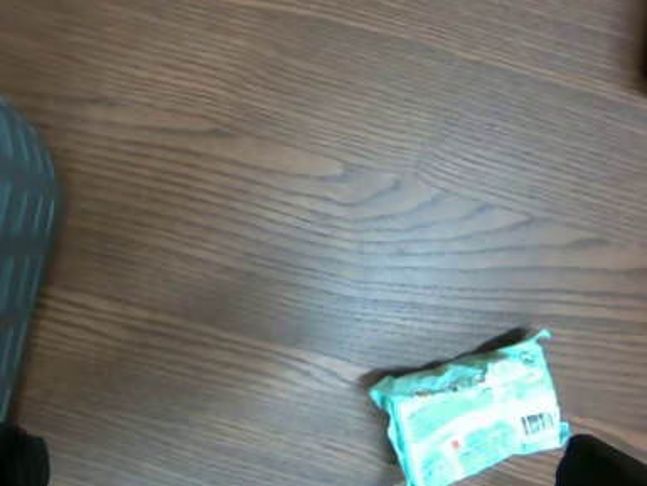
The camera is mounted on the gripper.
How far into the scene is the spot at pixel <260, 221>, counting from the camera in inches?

14

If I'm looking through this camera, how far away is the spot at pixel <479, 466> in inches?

13

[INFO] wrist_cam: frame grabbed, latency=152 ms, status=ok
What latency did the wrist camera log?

The logged latency was 152 ms.

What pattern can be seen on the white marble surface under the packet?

The surface isn't white marble; it is brown with a wood-grain pattern.

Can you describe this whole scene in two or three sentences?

A crinkled mint-green packet with a barcode lies on a brown wood-grain surface, toward the lower right. Part of a dark grey object with rows of slots or ridges shows at the left edge. Black gripper tips poke in at the two bottom corners.

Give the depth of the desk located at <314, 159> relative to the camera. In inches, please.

14

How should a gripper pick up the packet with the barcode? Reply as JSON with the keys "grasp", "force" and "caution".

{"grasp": "close the fingers across the narrower side, near the middle", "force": "gentle", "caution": "the wrapper looks soft and crinkly, so avoid squeezing or tearing it"}

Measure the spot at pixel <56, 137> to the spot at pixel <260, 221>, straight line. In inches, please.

5

